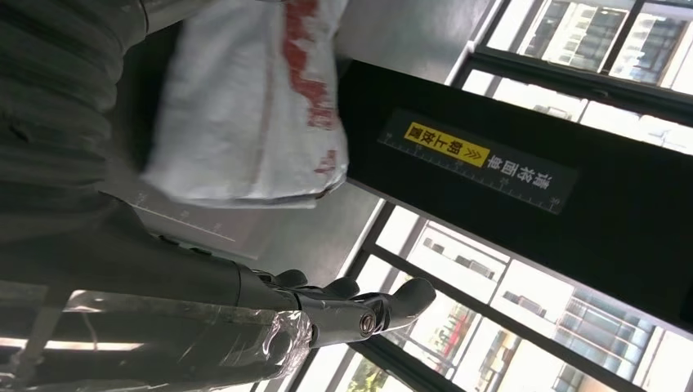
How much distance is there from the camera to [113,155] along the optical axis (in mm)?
289

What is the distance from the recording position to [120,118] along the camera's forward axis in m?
0.281

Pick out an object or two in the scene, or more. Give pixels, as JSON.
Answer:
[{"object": "parcel", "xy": [246, 114]}]

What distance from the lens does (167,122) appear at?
0.982 feet

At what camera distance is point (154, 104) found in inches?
11.78

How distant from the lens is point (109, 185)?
0.978 ft
